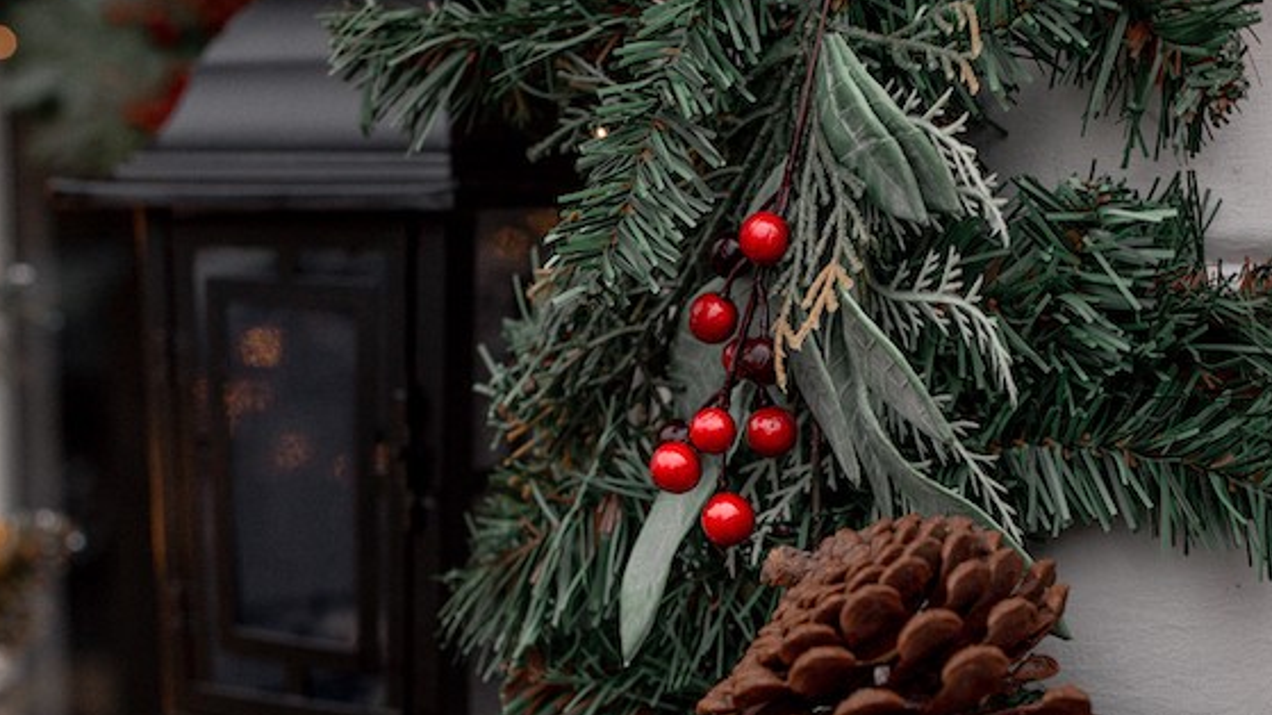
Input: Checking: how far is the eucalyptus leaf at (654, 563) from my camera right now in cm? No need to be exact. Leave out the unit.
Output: 77
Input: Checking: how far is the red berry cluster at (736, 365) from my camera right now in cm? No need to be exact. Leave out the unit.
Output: 76
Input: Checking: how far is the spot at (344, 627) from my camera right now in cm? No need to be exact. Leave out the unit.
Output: 99
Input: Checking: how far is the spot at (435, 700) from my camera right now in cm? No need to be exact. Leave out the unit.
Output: 97
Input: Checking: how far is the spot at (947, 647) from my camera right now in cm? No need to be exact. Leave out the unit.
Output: 68
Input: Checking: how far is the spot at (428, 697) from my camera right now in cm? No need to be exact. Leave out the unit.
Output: 97
